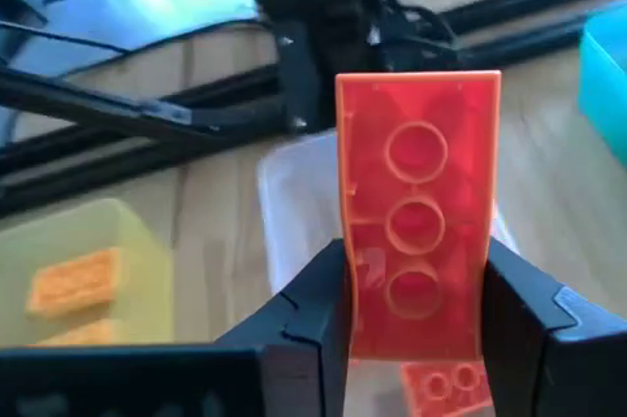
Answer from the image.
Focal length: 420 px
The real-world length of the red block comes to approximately 6.0 cm.
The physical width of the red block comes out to 3.1 cm.
